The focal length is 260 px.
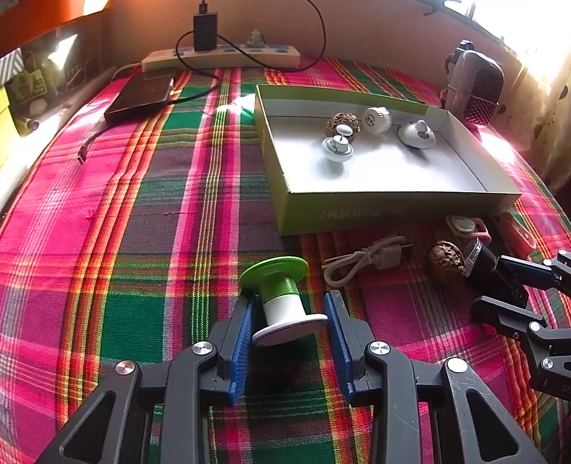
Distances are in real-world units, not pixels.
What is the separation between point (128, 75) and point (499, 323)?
54.8 centimetres

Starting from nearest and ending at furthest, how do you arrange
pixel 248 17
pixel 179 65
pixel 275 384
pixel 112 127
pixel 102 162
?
pixel 275 384, pixel 102 162, pixel 112 127, pixel 179 65, pixel 248 17

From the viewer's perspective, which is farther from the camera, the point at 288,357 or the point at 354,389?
the point at 288,357

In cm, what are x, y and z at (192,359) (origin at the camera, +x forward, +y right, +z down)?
(7.2, -2.9, 4.0)

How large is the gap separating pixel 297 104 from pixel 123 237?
0.193m

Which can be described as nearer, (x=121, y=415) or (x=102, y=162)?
(x=121, y=415)

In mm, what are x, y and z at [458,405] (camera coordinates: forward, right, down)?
(47, 46, 47)

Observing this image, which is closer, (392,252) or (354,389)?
(354,389)

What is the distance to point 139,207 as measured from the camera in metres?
0.158

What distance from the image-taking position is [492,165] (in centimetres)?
21.1

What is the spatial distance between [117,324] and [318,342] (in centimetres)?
10.5

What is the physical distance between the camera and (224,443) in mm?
85

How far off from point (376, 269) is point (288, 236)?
5.7 centimetres

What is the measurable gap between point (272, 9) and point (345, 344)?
546 millimetres

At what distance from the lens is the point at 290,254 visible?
0.491ft

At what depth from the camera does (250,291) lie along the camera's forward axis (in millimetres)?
117

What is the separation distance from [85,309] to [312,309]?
0.128 metres

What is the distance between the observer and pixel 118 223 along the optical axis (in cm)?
14.8

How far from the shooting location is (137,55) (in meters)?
0.382

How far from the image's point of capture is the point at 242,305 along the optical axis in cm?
10.6

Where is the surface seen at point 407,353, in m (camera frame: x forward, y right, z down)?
(0.119, 0.065, 0.065)

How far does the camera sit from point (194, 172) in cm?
18.4

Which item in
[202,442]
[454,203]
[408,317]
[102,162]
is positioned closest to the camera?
[202,442]
